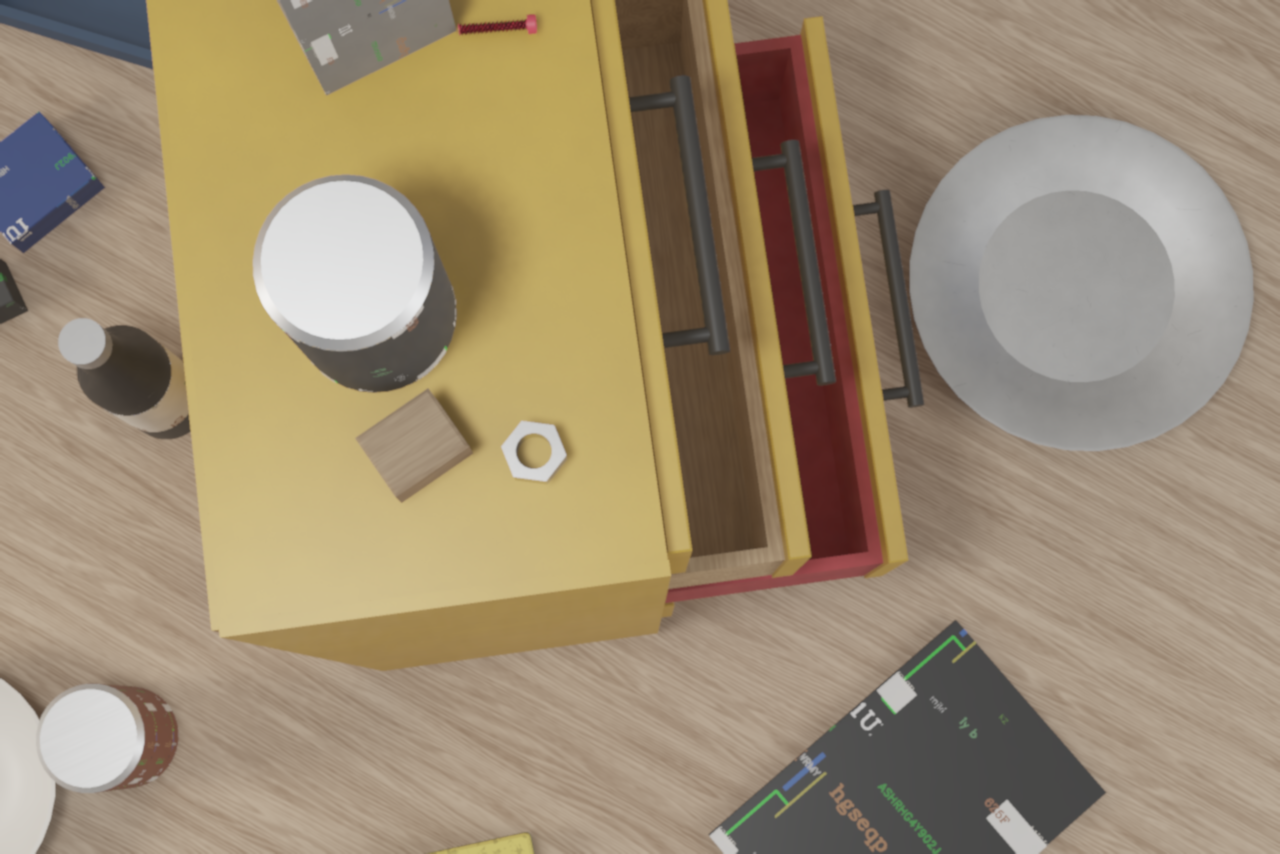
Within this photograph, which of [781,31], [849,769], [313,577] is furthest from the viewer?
[781,31]

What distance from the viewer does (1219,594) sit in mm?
1451

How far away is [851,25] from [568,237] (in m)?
0.680

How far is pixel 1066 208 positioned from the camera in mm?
1491

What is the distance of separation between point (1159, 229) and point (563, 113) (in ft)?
2.354

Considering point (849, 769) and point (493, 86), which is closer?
point (493, 86)

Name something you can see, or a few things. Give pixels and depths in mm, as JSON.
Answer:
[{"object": "can", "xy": [356, 282], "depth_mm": 791}, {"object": "bottle", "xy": [129, 376], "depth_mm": 1303}]

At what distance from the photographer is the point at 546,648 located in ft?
4.721

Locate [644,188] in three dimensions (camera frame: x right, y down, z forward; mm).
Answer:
(3, -147, 1197)

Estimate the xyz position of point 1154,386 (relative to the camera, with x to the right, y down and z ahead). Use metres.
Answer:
(0.387, -0.030, 1.464)

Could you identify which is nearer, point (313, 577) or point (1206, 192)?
point (313, 577)

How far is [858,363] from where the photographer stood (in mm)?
1194

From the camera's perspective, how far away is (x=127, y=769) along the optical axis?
52.10 inches

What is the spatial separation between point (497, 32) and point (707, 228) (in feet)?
0.477

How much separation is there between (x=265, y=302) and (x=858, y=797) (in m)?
0.770

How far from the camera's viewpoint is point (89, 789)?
1.321m

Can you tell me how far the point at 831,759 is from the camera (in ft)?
4.669

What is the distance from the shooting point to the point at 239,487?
88.9cm
